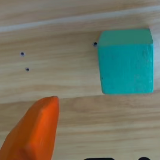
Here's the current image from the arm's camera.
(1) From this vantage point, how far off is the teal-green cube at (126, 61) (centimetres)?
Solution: The teal-green cube at (126, 61) sits about 16.9 cm away.
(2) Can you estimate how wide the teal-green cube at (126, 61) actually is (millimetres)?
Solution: About 39 mm.
